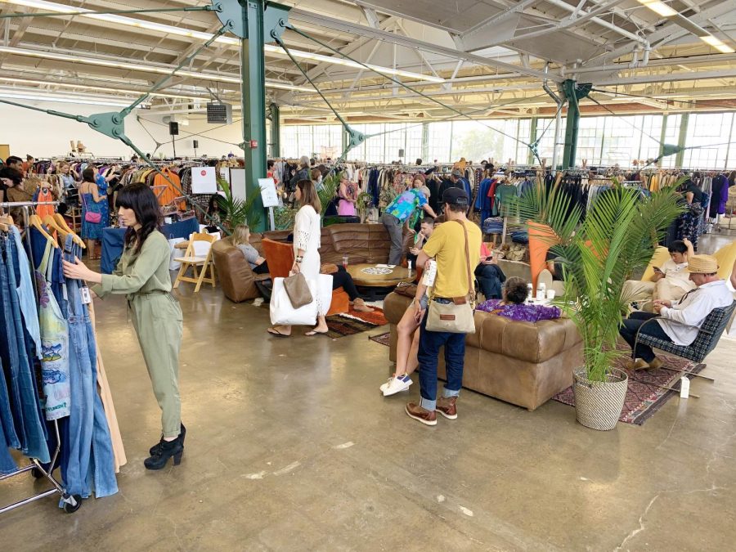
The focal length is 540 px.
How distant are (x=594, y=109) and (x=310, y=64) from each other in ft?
31.8

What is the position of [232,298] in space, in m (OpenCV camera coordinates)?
(-1.54, 0.26, 6.20)

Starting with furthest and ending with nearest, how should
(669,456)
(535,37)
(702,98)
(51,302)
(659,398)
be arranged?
(702,98), (535,37), (659,398), (669,456), (51,302)

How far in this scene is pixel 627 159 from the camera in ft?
61.5

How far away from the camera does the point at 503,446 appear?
126 inches

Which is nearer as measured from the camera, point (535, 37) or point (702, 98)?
point (535, 37)

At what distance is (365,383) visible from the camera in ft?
13.2

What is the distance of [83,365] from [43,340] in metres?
0.20

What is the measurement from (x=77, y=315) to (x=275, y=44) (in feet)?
20.4

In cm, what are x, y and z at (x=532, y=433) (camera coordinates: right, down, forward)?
(102, 97, 337)

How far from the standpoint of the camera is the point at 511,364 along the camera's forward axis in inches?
143

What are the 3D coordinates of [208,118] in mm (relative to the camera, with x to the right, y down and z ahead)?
(-2969, -2931, 10156)

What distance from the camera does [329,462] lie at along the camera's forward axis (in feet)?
9.78

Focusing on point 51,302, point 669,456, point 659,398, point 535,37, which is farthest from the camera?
point 535,37

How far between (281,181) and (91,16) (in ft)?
15.5

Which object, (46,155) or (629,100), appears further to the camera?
(46,155)

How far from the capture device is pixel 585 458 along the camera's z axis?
3.10 meters

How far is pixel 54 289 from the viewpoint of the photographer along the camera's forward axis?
2395 millimetres

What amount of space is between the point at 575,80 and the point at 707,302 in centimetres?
817

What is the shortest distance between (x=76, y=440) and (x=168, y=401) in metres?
0.46

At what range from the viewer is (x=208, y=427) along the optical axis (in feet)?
11.0

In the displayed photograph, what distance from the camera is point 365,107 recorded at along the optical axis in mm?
19109

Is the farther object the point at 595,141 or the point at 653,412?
the point at 595,141
